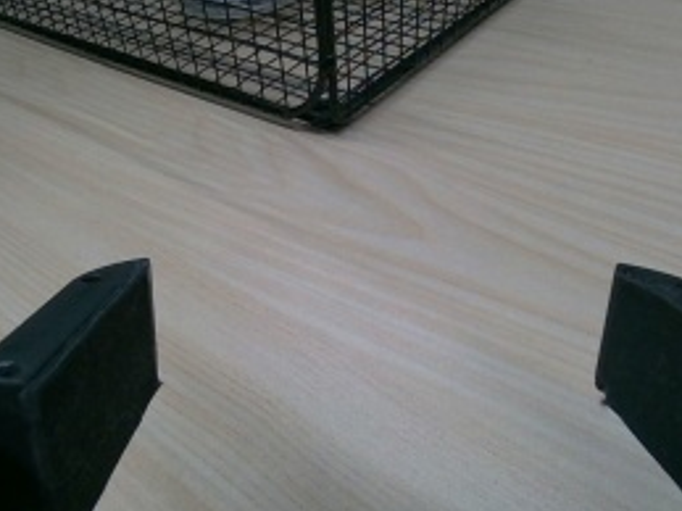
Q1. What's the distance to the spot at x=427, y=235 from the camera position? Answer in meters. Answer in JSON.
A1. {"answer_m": 0.191}

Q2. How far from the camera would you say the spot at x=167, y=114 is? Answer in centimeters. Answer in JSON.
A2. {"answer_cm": 26.0}

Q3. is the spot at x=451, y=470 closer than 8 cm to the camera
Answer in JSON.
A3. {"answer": false}

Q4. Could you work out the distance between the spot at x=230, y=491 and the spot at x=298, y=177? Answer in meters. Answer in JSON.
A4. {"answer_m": 0.121}

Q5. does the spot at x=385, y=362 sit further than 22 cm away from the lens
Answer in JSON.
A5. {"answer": false}

